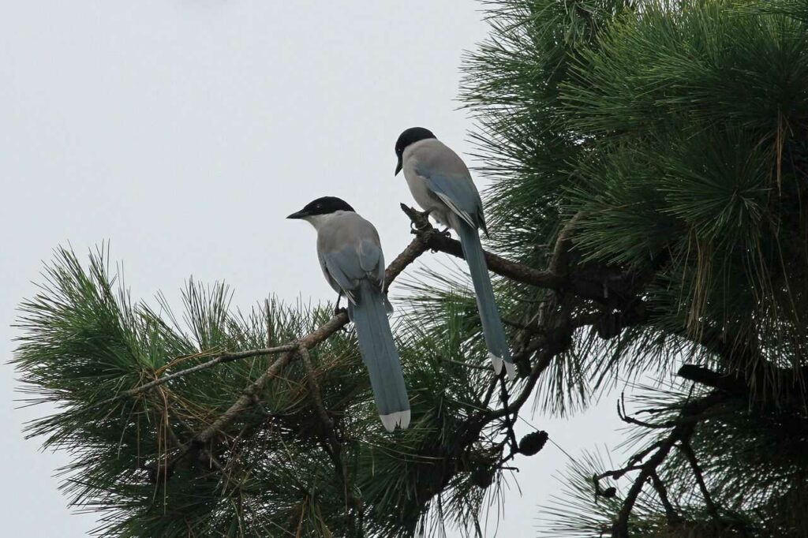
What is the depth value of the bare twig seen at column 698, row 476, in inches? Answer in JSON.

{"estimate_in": 79.6}

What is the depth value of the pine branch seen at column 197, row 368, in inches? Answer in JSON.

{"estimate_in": 67.1}

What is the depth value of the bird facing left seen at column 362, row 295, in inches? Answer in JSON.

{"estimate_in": 78.1}

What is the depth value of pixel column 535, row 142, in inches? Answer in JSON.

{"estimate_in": 87.4}

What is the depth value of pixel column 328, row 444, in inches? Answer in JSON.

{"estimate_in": 71.5}

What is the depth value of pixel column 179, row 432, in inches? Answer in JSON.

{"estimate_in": 69.8}

